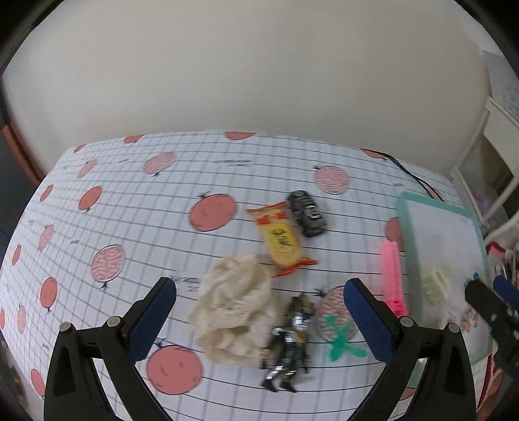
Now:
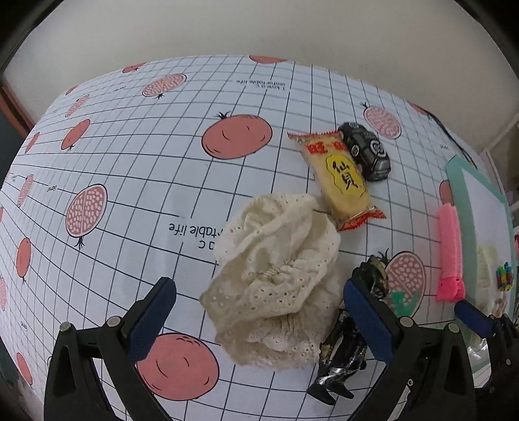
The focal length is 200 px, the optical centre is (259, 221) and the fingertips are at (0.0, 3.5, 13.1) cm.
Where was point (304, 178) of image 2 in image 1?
[258, 241]
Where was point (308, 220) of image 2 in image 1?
[249, 272]
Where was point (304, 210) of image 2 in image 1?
[246, 266]
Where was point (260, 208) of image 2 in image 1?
[224, 265]
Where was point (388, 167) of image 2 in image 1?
[322, 224]
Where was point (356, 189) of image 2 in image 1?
[290, 247]
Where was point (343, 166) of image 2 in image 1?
[281, 232]
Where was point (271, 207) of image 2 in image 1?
[232, 264]
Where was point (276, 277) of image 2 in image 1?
[231, 306]
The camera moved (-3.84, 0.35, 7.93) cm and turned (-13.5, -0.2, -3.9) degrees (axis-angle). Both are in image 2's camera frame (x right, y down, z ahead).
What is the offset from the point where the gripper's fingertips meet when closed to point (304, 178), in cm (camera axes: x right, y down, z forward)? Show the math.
Same point in image 1: (258, 241)
Lens distortion: small
Corrected for the turn = (258, 241) rotated by (13.5, 0.2, 3.9) degrees = (259, 194)
Parallax in x = 259 - 304 = -45 px
Pixels from centre = 259 - 259 = 0 px
Depth = (focal length × move right - pixels from centre × move ahead) / parallax = (200 × (-3.84) - 0 × 7.93) / (-45) = (-768 - 0) / (-45) = -768 / (-45) = 17.1 cm
Right of the camera ≈ 4.0 cm
Down from the camera ≈ -3.9 cm
From the fingertips = (right, down, depth) - fingertips = (4.0, -3.9, 17.1) - (0.0, 3.5, 13.1) = (4.0, -7.4, 4.0) cm
Would closing now pinch that exact spot? no
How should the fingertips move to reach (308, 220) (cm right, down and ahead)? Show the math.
Same point in image 1: (249, 272)
Lens distortion: small
Corrected for the turn = (249, 272) rotated by (13.5, 0.2, 3.9) degrees = (248, 223)
Parallax in x = 248 - 308 = -60 px
Pixels from centre = 248 - 259 = -11 px
Depth = (focal length × move right - pixels from centre × move ahead) / parallax = (200 × (-3.84) - (-11) × 7.93) / (-60) = (-768 - (-87.23)) / (-60) = -680.77 / (-60) = 11.3 cm
Right of the camera = (x - centre x) × depth / focal length = (308 - 259) × 11.3 / 200 = 2.8 cm
Down from the camera = (y - centre y) × depth / focal length = (220 - 221) × 11.3 / 200 = -0.1 cm
From the fingertips = (right, down, depth) - fingertips = (2.8, -0.1, 11.3) - (0.0, 3.5, 13.1) = (2.8, -3.6, -1.8) cm
Would closing now pinch that exact spot? no
